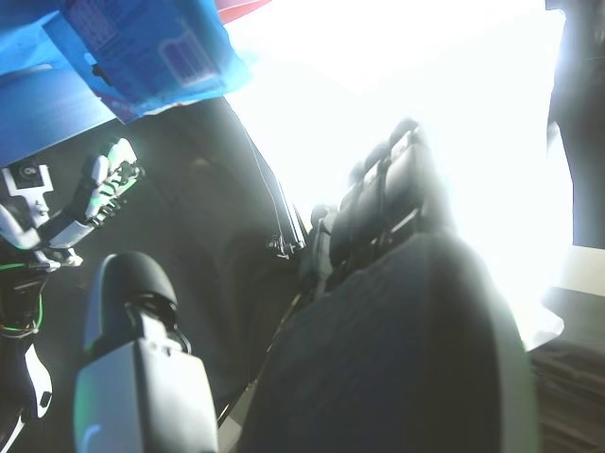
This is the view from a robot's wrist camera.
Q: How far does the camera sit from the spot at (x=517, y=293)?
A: Around 48.2 cm
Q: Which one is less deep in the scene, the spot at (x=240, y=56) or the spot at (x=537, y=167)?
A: The spot at (x=240, y=56)
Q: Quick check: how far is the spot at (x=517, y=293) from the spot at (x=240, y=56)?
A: Around 50.6 cm
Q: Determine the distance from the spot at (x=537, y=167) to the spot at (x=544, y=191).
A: Around 3.6 cm
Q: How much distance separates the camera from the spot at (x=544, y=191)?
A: Around 45.4 cm
